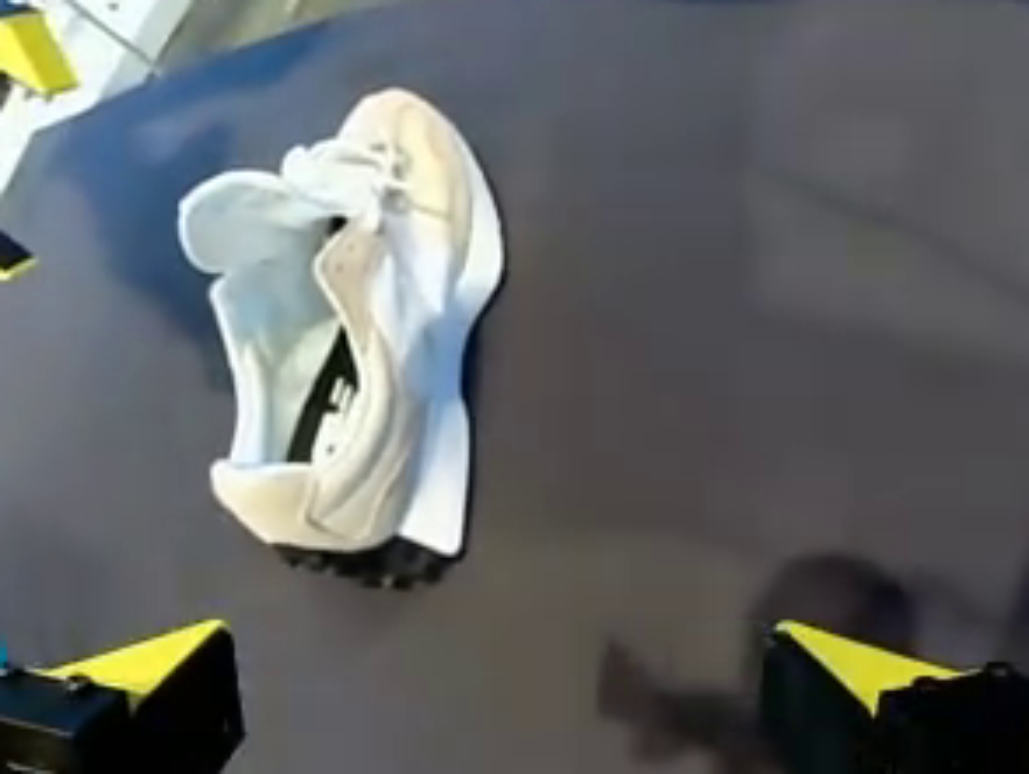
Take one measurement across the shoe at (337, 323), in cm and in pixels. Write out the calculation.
Actual size: about 13.3 cm
Opposite edges: (218, 323), (474, 323)
Size in the image = 474 - 218 = 256 px
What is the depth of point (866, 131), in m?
0.34
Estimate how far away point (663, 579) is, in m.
0.31
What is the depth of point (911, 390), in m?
0.29
